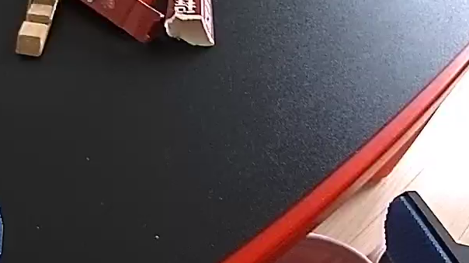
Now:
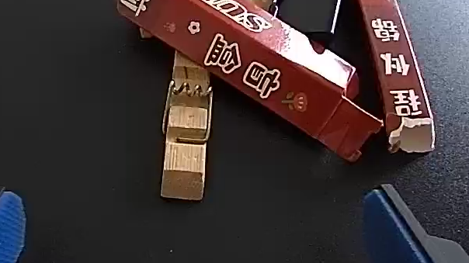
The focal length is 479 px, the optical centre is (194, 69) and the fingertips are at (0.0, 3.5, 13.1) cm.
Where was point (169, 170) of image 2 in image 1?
[20, 35]
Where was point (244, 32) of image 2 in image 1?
out of view
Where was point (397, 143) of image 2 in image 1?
[174, 30]
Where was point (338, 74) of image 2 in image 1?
out of view
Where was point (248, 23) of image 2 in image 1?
out of view
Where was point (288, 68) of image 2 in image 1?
out of view
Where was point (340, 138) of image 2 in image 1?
[135, 26]
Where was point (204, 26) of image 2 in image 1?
out of view
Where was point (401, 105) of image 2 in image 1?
[179, 6]
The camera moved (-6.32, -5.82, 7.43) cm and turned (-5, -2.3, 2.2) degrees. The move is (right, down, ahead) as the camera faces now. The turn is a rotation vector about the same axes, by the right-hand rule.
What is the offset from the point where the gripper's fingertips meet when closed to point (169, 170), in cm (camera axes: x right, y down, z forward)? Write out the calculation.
In image 1: (20, 35)
Lens distortion: small
Without the rotation = (20, 35) rotated by (5, 2.3, -2.2) degrees = (38, 0)
Parallax in y = 0 − 170 = -170 px
Pixels from centre = 0 − 69 = -69 px
Depth = (focal length × move down − pixels from centre × move ahead) ÷ parallax = (479 × (-5.82) − (-69) × 7.43) ÷ (-170) = (-2787.78 − (-512.67)) ÷ (-170) = -2275.11 ÷ (-170) = 13.4 cm
Right of the camera = (x − centre x) × depth ÷ focal length = (169 − 194) × 13.4 ÷ 479 = -0.7 cm
Down from the camera = (y − centre y) × depth ÷ focal length = (170 − 69) × 13.4 ÷ 479 = 2.8 cm
Offset = (right, down, depth) − fingertips = (-0.7, 2.8, 13.4) − (0.0, 3.5, 13.1) = (-0.7, -0.7, 0.3) cm
Between the fingers? maybe
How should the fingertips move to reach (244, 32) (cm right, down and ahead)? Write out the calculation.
In image 1: out of view, so can't triangulate
Depth ≈ 14.3 cm
Right of the camera = (x − centre x) × depth ÷ focal length = (244 − 194) × 14.3 ÷ 479 = 1.5 cm
Down from the camera = (y − centre y) × depth ÷ focal length = (32 − 69) × 14.3 ÷ 479 = -1.1 cm
Offset = (right, down, depth) − fingertips = (1.5, -1.1, 14.3) − (0.0, 3.5, 13.1) = (1.5, -4.6, 1.2) cm
Between the fingers? no
